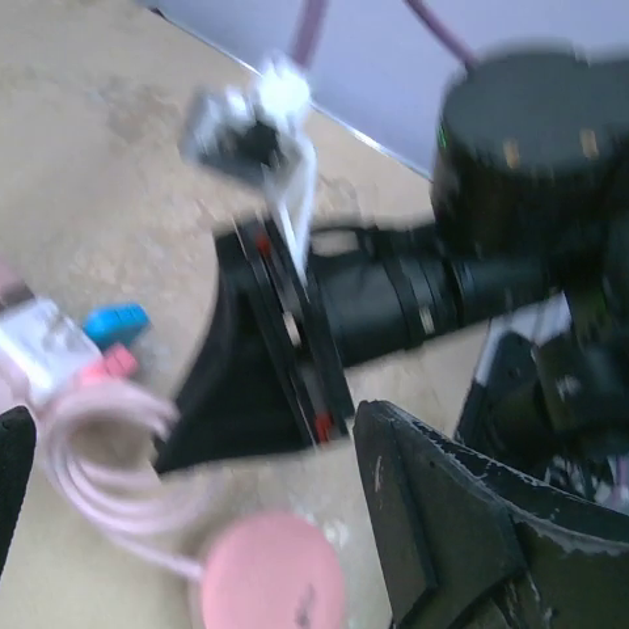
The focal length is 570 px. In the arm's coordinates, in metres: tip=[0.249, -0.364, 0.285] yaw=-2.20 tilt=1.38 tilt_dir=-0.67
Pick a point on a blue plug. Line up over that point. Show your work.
Blue plug: at (118, 321)
Where the gripper would land: (132, 546)
Error right in the image ≈ -0.025 m
Error up in the image ≈ 0.133 m
Image right, in the arm's axes = (cos(yaw), sin(yaw)) = (cos(-2.20), sin(-2.20)) = (-0.589, -0.808)
Image up, in the arm's axes = (-sin(yaw), cos(yaw)) = (0.808, -0.589)
Move = error right × image right + error up × image up = -0.025 × (-0.589, -0.808) + 0.133 × (0.808, -0.589) = (0.122, -0.058) m
Target = tip + move = (0.249, -0.364) + (0.122, -0.058) = (0.371, -0.422) m
Distance to move = √(0.122² + (-0.058)²) = 0.135 m
Lined up already (within 0.02 m)? 0.135 ≥ 0.02, so no
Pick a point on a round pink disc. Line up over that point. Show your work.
Round pink disc: at (271, 579)
Where the gripper would land: (132, 546)
Error right in the image ≈ 0.085 m
Error up in the image ≈ -0.018 m
Image right, in the arm's axes = (cos(yaw), sin(yaw)) = (cos(-2.20), sin(-2.20)) = (-0.589, -0.808)
Image up, in the arm's axes = (-sin(yaw), cos(yaw)) = (0.808, -0.589)
Move = error right × image right + error up × image up = 0.085 × (-0.589, -0.808) + (-0.018) × (0.808, -0.589) = (-0.065, -0.058) m
Target = tip + move = (0.249, -0.364) + (-0.065, -0.058) = (0.184, -0.422) m
Distance to move = √((-0.065)² + (-0.058)²) = 0.087 m
Lined up already (within 0.02 m)? 0.087 ≥ 0.02, so no
